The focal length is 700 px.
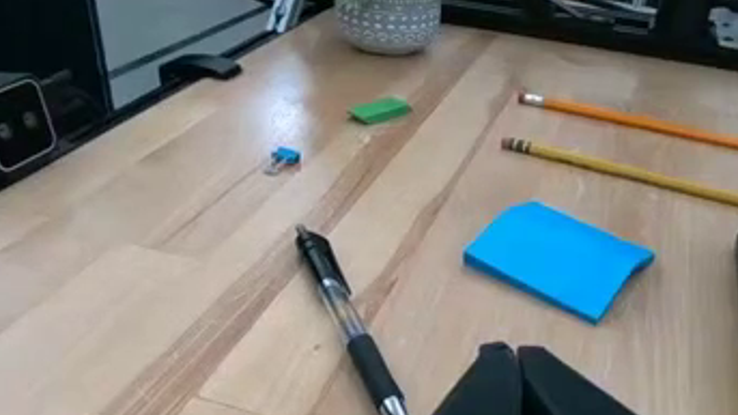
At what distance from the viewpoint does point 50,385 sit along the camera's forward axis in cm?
27.9

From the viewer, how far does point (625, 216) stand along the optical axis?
399 millimetres

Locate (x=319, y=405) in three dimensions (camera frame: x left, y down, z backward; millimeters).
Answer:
(19, 77, -270)

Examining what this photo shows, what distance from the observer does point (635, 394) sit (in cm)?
27.4

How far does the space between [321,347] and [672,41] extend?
52.4 cm

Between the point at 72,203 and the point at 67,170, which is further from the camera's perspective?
the point at 67,170

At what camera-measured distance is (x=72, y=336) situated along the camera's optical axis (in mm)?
305

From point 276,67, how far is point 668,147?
0.320 meters

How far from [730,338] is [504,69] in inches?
14.33

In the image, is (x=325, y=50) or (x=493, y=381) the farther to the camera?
(x=325, y=50)

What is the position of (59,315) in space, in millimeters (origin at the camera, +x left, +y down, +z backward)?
(134, 48, -317)

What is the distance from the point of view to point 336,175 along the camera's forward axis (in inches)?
17.26

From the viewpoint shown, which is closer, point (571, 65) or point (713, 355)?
point (713, 355)

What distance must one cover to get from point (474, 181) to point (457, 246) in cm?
7.6

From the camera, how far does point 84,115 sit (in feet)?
1.581

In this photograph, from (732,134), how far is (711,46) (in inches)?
6.86

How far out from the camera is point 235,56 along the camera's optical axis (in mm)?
624

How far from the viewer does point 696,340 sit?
30.3 cm

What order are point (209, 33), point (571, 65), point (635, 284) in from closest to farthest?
point (635, 284), point (571, 65), point (209, 33)

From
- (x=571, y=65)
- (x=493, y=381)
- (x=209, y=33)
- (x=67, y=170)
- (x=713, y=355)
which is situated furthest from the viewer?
(x=209, y=33)

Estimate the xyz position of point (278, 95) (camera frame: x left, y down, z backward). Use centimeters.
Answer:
(6.7, -8.4, -54.8)

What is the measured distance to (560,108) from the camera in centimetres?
53.7

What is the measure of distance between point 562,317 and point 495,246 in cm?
5.4
